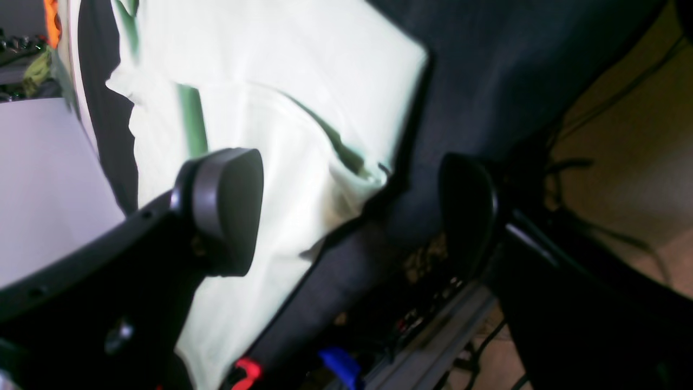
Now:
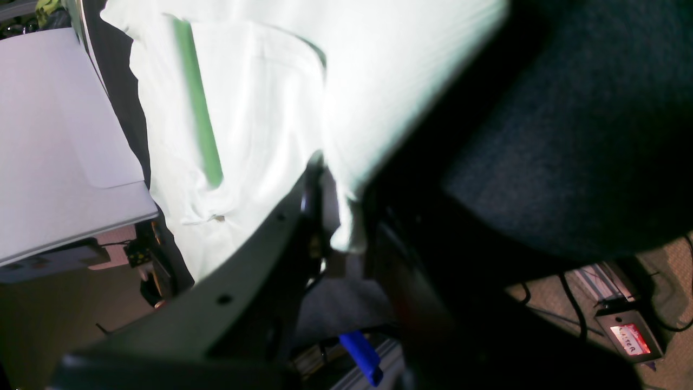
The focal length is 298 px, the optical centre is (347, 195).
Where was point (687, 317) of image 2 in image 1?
hidden
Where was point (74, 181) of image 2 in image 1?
[56, 239]
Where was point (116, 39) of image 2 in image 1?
[114, 105]
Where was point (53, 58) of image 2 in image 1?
[44, 125]
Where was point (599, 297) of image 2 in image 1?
hidden
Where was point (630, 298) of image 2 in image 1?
hidden
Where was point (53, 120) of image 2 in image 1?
[40, 181]
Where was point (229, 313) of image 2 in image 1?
on the gripper
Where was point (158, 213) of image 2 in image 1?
hidden
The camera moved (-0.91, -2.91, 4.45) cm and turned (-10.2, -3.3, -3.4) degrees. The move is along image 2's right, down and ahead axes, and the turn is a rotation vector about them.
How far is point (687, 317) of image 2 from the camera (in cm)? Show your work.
Match in image 1: hidden, so can't triangulate
Depth ≈ 61.6 cm
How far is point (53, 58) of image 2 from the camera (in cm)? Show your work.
Match in image 1: (44, 125)
Lens distortion: small
Without the rotation = (44, 125) rotated by (10.2, 3.3, 3.4) degrees = (66, 54)
Disparity in x = 66 − 53 = 13 px
Pixels from centre = 66 − 347 = -281 px
Depth = (focal length × move right − pixels from centre × move ahead) / disparity = (298 × (-0.91) − (-281) × 4.45) / 13 = (-271.18 − (-1250.45)) / 13 = 979.27 / 13 = 75.3 cm
